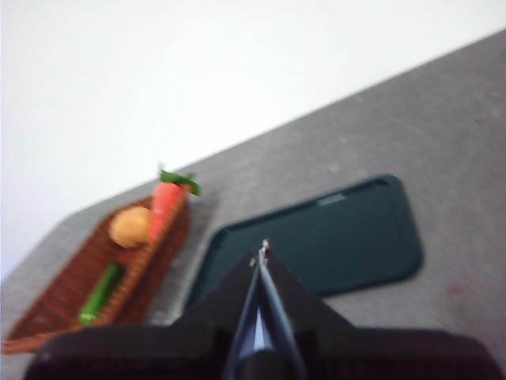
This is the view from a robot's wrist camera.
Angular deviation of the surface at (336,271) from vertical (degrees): 88°
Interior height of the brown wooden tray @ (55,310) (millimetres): 55 mm
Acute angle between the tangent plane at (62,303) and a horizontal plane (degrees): 69°
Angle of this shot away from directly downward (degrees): 65°
